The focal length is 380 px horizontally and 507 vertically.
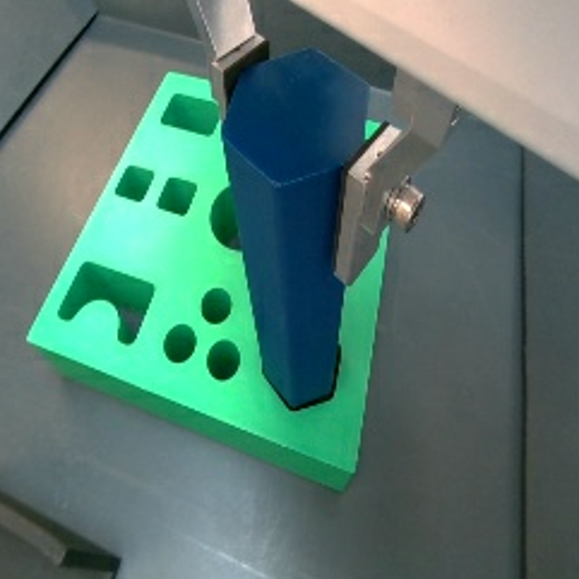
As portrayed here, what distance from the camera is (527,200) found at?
355 mm

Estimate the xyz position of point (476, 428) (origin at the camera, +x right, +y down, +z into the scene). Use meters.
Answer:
(0.137, 0.077, 0.278)

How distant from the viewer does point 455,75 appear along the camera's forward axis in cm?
6.9

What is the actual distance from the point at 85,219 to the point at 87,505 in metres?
0.20

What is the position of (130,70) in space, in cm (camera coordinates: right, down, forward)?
(-19.0, -19.7, 43.8)

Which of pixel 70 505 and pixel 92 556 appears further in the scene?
pixel 70 505

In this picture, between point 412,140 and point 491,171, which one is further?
point 491,171

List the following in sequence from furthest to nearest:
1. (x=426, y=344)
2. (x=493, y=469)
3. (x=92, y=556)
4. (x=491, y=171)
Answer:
(x=491, y=171), (x=426, y=344), (x=493, y=469), (x=92, y=556)

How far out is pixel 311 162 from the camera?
11.5cm

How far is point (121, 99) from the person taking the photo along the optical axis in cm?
41.6

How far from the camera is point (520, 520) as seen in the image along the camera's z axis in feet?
0.84

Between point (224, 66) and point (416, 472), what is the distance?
0.23 meters

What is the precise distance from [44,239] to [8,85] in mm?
171

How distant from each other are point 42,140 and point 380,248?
0.36 meters

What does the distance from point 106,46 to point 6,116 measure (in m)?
0.13

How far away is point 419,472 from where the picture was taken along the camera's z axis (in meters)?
0.27

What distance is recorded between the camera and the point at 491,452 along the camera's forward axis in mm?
272

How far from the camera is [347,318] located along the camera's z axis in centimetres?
25.6

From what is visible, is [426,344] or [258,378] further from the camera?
[426,344]

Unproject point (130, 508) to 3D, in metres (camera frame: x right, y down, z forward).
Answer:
(-0.109, 0.112, 0.253)

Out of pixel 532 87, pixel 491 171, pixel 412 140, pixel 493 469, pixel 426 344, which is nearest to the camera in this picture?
pixel 532 87

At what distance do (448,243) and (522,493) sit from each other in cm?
16.0

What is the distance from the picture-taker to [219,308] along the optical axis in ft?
0.92
